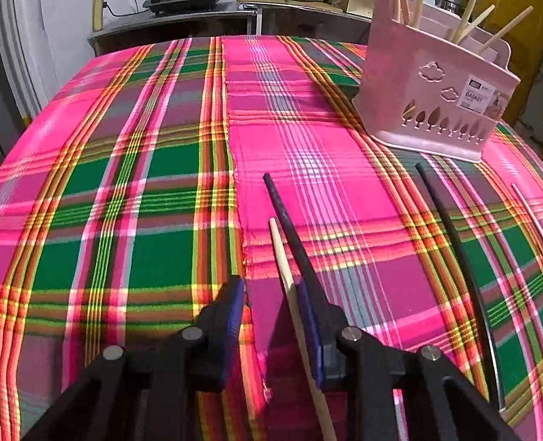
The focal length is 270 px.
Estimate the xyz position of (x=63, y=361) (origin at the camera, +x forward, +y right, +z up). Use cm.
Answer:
(9.0, -10.6, -7.3)

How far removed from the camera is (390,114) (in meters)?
0.20

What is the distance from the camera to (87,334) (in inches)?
4.07

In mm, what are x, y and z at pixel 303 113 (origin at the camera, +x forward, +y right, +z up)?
(238, 30, 102)

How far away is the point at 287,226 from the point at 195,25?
1.18 m

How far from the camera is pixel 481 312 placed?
0.12m

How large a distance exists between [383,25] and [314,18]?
129.2 cm

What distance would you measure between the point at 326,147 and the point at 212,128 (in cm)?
9.6

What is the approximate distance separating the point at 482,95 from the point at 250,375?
0.909 feet

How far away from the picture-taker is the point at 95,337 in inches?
4.07

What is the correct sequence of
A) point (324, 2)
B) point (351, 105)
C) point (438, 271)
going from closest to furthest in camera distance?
point (438, 271) → point (351, 105) → point (324, 2)

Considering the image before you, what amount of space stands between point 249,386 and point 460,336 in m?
0.12

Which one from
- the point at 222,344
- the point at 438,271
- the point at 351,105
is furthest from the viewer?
the point at 351,105

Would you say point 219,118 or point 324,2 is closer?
point 219,118

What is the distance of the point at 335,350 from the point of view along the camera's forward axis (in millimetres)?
72

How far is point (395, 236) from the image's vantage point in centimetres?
15.5

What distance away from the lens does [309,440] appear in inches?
3.31

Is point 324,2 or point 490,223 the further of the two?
point 324,2

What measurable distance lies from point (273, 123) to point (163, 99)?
12.6 cm

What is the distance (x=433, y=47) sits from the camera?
0.14m

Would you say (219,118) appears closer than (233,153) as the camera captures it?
No

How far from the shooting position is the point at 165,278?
5.02 inches

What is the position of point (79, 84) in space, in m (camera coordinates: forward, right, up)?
(0.290, -0.298, 0.209)
